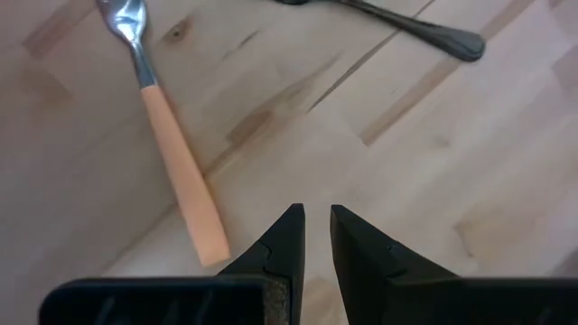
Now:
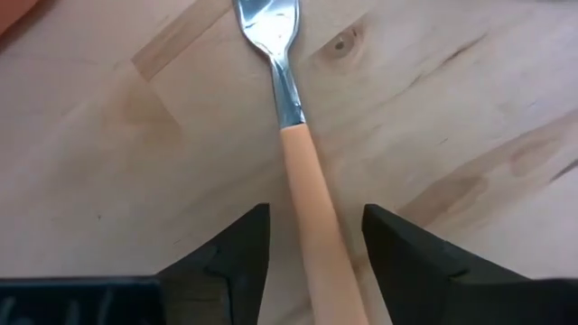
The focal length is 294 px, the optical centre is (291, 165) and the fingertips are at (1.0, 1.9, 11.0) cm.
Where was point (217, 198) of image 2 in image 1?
[104, 138]
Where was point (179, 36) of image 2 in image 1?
[58, 26]
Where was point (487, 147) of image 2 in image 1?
[272, 94]
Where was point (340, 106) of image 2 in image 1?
[181, 72]
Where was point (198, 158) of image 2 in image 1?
[86, 112]
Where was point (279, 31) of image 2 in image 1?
[133, 24]
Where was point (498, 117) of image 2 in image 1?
[277, 76]
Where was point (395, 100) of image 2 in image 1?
[215, 68]
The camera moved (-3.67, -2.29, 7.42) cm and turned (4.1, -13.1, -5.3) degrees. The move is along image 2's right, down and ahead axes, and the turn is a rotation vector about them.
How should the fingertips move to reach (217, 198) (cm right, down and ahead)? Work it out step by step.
Match in image 1: (104, 138)
Lens distortion: small
Corrected for the turn = (104, 138) rotated by (-4.1, 13.1, 5.3) degrees = (190, 149)
Parallax in y = 149 - 198 = -49 px
Pixels from centre = 149 - 165 = -16 px
Depth = (focal length * move down - pixels from centre * move ahead) / parallax = (294 * (-2.29) - (-16) * 7.42) / (-49) = (-673.26 - (-118.72)) / (-49) = -554.54 / (-49) = 11.3 cm
Right of the camera = (x - centre x) * depth / focal length = (217 - 291) * 11.3 / 294 = -2.8 cm
Down from the camera = (y - centre y) * depth / focal length = (198 - 165) * 11.3 / 294 = 1.3 cm
From the fingertips = (right, down, depth) - fingertips = (-2.8, 1.3, 11.3) - (1.0, 1.9, 11.0) = (-3.8, -0.6, 0.3) cm
Between the fingers? maybe
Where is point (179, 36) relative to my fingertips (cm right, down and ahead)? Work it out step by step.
Match in image 1: (58, 26)
Lens distortion: small
Corrected for the turn = (58, 26) rotated by (-4.1, 13.1, 5.3) degrees = (167, 52)
Parallax in y = 52 - 36 = 16 px
Pixels from centre = 52 - 165 = -113 px
Depth = (focal length * move down - pixels from centre * move ahead) / parallax = (294 * (-2.29) - (-113) * 7.42) / 16 = (-673.26 - (-838.46)) / 16 = 165.2 / 16 = 10.3 cm
Right of the camera = (x - centre x) * depth / focal length = (179 - 291) * 10.3 / 294 = -3.9 cm
Down from the camera = (y - centre y) * depth / focal length = (36 - 165) * 10.3 / 294 = -4.5 cm
From the fingertips = (right, down, depth) - fingertips = (-3.9, -4.5, 10.3) - (1.0, 1.9, 11.0) = (-4.9, -6.4, -0.7) cm
Between the fingers? no
